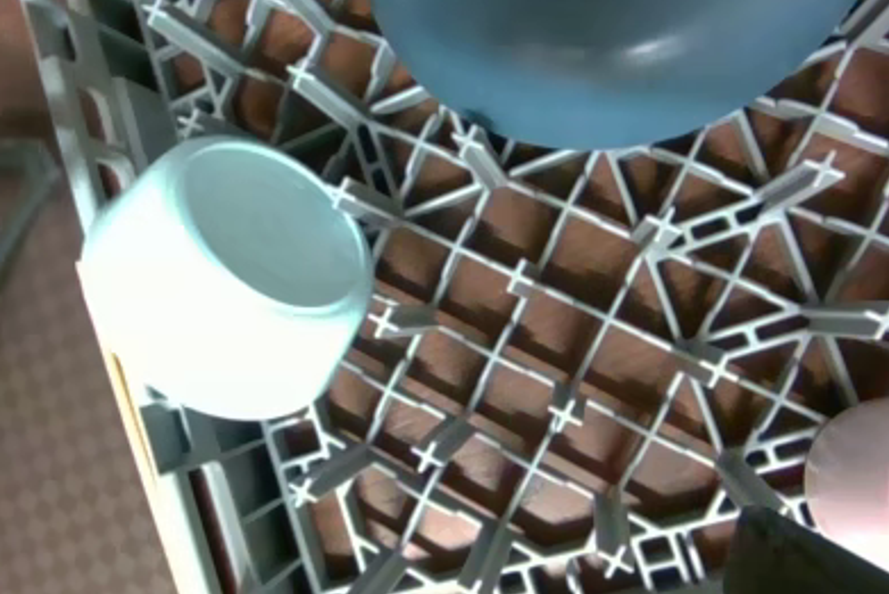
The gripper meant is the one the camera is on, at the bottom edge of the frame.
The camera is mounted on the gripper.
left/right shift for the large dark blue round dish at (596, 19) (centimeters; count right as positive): +8.0
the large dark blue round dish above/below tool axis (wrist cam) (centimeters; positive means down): -5.5
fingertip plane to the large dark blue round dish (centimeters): 19.8
